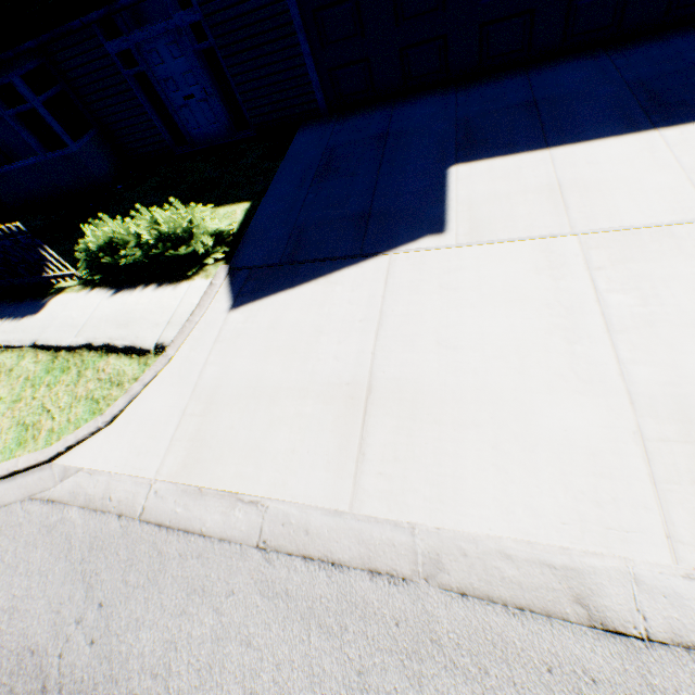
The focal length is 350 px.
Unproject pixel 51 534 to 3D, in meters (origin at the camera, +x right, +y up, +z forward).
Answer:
(-3.00, -1.90, 3.52)

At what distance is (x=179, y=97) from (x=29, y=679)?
10.2 meters

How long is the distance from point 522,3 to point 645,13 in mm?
2010

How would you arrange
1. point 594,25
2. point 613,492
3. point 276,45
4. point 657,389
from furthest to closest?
point 276,45, point 594,25, point 657,389, point 613,492

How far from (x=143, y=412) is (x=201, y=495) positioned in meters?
1.46

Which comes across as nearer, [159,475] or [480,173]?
[159,475]

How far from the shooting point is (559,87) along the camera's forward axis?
5.84 m

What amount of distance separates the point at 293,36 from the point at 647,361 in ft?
26.9

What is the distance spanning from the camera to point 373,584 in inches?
99.2

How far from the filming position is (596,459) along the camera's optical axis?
255 cm

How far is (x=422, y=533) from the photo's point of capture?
2.62 metres

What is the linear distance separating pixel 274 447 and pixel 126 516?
1605mm

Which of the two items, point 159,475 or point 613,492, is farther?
point 159,475

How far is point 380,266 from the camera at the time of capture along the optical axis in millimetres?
4488

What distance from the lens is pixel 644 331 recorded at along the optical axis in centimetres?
301

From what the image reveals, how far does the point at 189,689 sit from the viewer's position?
8.11 ft

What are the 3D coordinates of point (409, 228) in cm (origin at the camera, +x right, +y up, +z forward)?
(86, 164, 478)

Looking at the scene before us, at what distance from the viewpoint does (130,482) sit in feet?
11.9

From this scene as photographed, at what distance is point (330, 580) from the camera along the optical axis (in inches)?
103

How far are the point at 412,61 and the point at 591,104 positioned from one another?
3.51 meters

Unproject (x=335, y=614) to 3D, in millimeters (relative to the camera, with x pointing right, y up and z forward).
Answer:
(-89, -1904, 2482)

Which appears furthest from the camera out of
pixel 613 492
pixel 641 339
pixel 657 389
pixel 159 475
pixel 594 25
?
pixel 594 25

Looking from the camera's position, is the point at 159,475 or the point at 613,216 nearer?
the point at 159,475
